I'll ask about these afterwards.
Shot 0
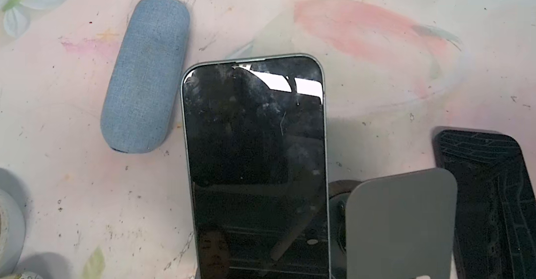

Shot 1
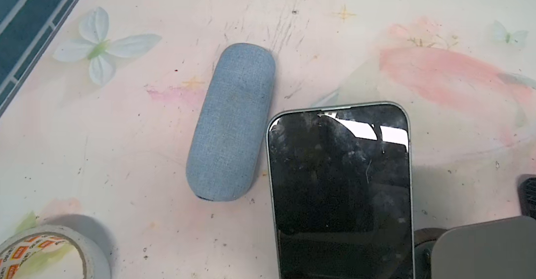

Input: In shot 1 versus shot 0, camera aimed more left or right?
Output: left
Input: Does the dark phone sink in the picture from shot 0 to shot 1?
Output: yes
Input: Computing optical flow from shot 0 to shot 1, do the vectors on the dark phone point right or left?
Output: right
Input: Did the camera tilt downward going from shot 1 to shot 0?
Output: yes
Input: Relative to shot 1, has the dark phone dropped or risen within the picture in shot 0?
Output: risen
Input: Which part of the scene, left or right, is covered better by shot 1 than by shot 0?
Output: left
